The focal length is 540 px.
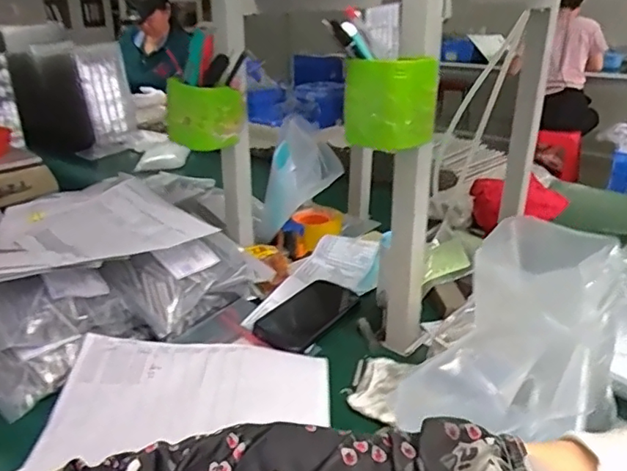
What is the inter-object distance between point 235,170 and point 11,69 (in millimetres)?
1201

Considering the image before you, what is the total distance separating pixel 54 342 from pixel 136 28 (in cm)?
240.2

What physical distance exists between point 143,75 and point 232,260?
2.27 metres

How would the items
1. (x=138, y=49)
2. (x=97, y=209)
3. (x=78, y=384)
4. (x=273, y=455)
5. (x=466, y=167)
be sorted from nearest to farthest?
(x=273, y=455), (x=78, y=384), (x=97, y=209), (x=466, y=167), (x=138, y=49)

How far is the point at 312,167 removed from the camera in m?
0.90

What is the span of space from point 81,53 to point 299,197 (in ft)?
4.24

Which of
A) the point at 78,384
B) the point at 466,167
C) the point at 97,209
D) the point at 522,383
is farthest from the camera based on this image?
the point at 466,167

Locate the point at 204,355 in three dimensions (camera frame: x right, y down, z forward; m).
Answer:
(-0.135, 0.149, 0.670)

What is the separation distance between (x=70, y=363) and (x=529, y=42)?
0.77 m

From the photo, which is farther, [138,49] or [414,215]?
[138,49]

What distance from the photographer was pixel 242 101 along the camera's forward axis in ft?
2.36

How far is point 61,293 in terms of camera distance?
0.68m

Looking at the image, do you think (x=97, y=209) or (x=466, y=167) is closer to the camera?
(x=97, y=209)

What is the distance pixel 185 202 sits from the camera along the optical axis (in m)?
1.09

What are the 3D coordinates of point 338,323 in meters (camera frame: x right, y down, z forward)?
(0.035, 0.124, 0.765)

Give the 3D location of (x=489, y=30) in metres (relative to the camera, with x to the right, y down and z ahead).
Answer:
(0.296, -0.345, 0.910)

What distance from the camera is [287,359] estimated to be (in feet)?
2.19

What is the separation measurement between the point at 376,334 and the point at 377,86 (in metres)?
0.35

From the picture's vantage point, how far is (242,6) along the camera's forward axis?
734mm

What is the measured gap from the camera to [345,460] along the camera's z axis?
0.784 feet

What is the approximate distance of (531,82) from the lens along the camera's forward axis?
2.636 ft

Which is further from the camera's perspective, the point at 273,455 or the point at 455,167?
the point at 455,167

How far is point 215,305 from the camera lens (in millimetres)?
769
